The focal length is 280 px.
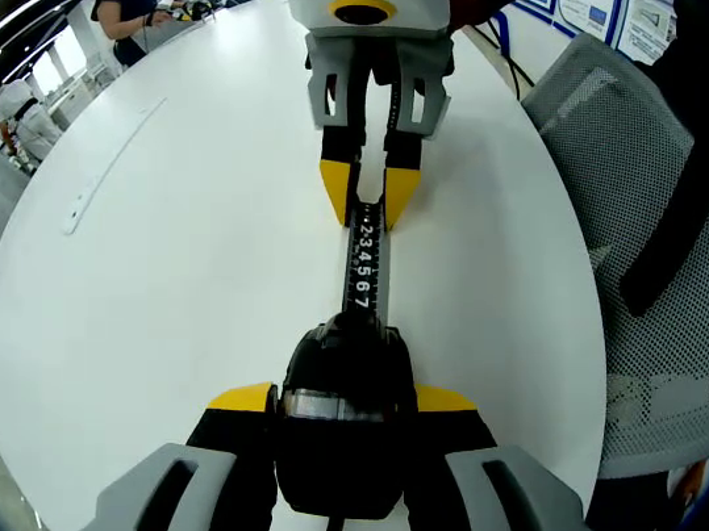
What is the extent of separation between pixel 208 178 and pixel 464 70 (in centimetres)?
39.8

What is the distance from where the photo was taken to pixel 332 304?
0.18 meters

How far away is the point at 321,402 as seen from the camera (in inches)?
3.01

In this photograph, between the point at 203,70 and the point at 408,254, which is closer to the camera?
the point at 408,254

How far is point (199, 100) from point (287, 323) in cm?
39.4

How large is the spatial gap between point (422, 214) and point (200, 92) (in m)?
0.42

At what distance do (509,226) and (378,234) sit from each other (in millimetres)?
112

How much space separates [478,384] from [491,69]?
1.552 feet

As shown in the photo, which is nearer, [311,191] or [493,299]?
[493,299]

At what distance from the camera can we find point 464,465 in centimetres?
5.3

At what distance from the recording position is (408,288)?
0.607 ft

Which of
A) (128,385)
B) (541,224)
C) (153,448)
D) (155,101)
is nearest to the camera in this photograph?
(153,448)

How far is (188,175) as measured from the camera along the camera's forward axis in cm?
24.9

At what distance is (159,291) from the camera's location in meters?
0.19

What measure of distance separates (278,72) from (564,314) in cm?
47.5

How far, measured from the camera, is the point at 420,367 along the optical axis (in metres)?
0.16

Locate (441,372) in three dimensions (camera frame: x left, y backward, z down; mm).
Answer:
(-54, -160, 67)

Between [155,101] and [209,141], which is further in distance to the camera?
[155,101]

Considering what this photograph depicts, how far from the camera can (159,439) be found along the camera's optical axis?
0.14 m

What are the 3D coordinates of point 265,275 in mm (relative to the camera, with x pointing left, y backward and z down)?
(64, -193, 7)

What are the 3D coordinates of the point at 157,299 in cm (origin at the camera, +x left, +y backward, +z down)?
(16.2, -18.7, 2.9)

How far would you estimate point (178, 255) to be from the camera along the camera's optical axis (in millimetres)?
204

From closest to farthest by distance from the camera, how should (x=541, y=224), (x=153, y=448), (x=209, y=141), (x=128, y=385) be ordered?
(x=153, y=448) < (x=128, y=385) < (x=541, y=224) < (x=209, y=141)
